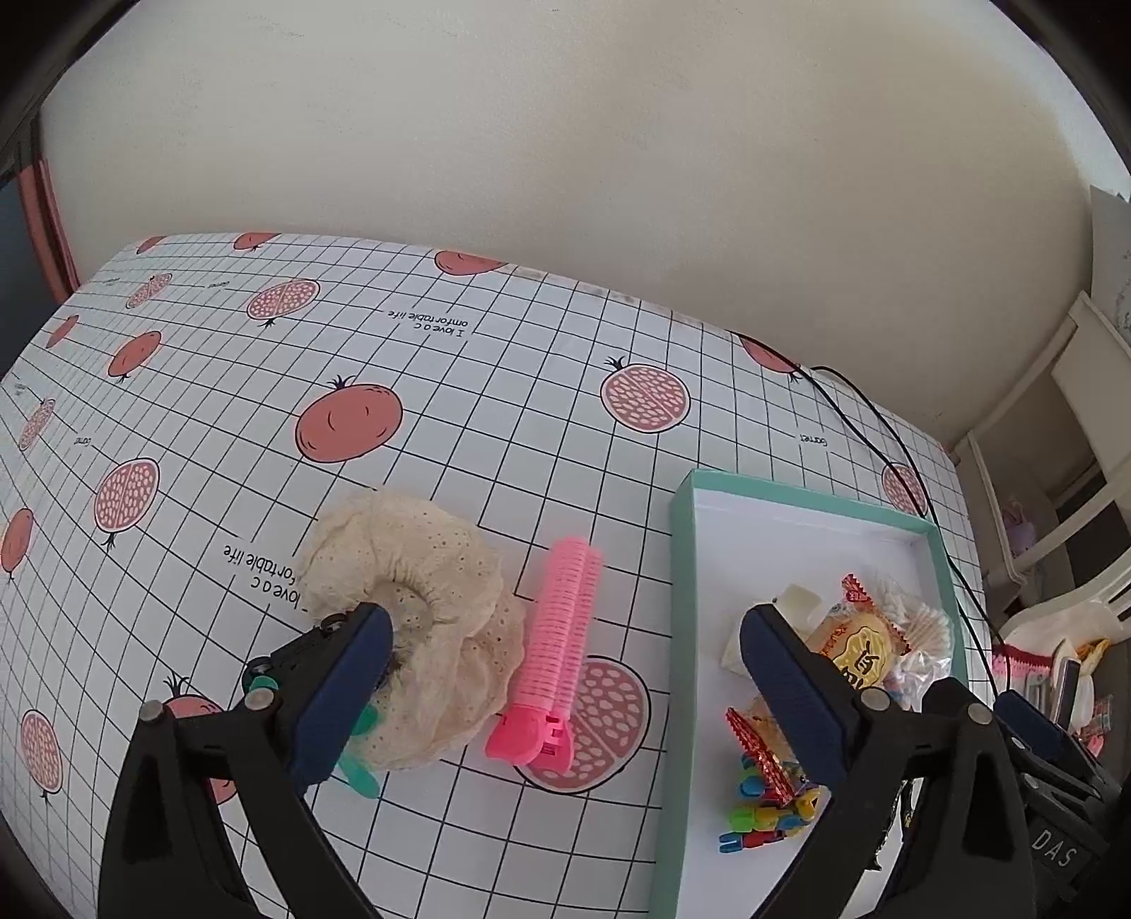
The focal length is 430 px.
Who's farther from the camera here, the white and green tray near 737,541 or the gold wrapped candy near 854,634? The white and green tray.
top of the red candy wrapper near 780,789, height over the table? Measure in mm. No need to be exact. 43 millimetres.
